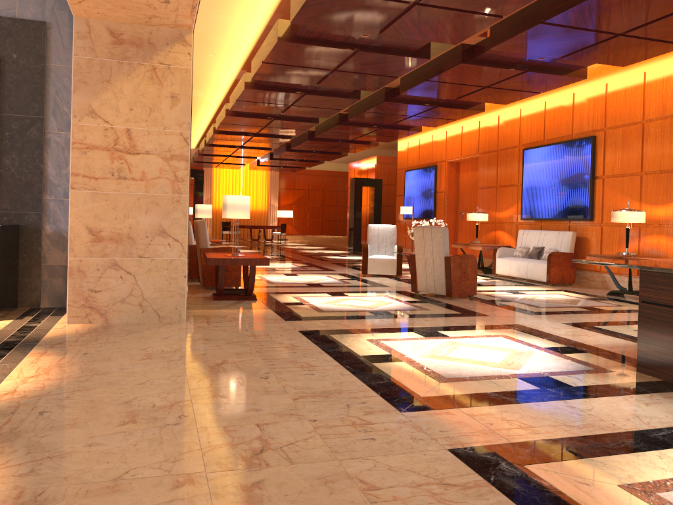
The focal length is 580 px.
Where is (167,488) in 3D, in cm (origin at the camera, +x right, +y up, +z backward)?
(-61, -94, -211)

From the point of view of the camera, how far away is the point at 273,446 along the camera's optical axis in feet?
8.29

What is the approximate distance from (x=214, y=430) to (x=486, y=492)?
125 cm

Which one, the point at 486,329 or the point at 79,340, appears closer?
the point at 79,340

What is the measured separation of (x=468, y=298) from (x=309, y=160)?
15.3m

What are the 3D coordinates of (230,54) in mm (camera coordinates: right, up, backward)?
(-2057, 3388, -11285)

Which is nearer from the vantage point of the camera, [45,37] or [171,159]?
[171,159]

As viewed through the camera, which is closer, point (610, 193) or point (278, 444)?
point (278, 444)

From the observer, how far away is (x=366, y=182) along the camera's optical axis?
19.6m

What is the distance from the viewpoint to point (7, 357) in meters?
3.95

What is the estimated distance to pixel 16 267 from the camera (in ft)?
19.4

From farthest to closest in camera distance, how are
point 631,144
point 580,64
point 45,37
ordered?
point 631,144
point 580,64
point 45,37

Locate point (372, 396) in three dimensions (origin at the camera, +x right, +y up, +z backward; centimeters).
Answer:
(21, -95, -330)

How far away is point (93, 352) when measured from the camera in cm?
417

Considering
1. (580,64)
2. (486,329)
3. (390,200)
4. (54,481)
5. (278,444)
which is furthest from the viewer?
(390,200)

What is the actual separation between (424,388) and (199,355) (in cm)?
166

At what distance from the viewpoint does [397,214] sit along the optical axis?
18.0 m

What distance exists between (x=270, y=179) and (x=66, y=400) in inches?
1076

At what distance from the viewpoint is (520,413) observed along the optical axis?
306 cm

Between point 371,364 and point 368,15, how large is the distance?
4096mm

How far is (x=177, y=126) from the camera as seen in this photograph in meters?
5.44

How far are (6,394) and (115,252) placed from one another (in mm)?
2271

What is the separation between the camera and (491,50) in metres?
7.92
